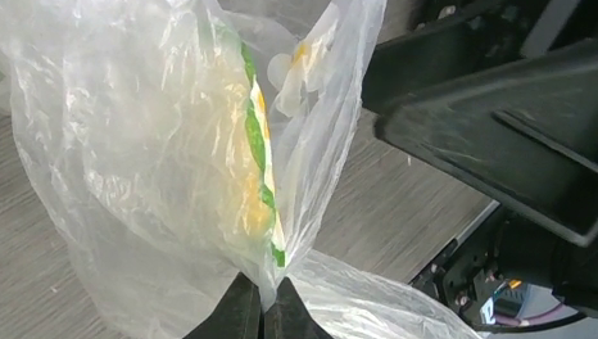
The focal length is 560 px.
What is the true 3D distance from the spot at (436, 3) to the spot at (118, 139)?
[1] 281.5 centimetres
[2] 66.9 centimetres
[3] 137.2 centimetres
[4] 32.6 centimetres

4

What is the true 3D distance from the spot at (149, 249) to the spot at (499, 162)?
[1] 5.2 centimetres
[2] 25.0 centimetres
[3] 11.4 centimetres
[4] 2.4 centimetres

3

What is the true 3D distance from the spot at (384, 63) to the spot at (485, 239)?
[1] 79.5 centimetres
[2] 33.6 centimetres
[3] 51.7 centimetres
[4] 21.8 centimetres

2

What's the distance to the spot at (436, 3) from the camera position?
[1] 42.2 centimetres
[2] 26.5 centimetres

1

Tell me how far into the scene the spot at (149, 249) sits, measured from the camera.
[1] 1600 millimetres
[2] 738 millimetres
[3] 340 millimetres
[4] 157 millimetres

4

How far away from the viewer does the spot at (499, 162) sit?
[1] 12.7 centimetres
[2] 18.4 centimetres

2

